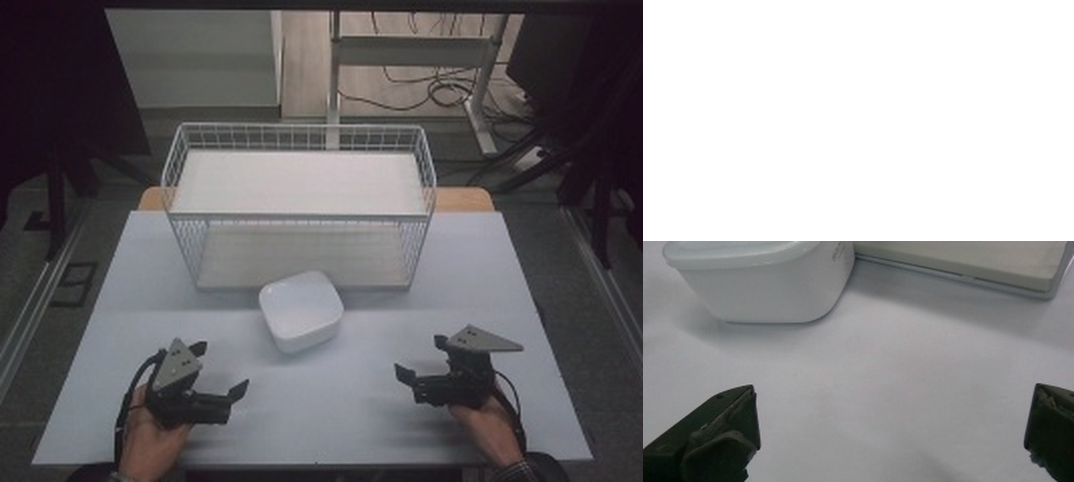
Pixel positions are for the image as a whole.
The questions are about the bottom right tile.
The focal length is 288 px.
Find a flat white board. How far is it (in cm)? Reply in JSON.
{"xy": [971, 248], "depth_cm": 22.6}
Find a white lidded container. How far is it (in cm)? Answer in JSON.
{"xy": [763, 270], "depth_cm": 18.4}
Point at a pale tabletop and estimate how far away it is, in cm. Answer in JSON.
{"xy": [898, 372], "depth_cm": 17.9}
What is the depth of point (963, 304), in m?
0.209
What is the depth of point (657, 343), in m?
0.246
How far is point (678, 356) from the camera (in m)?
0.229
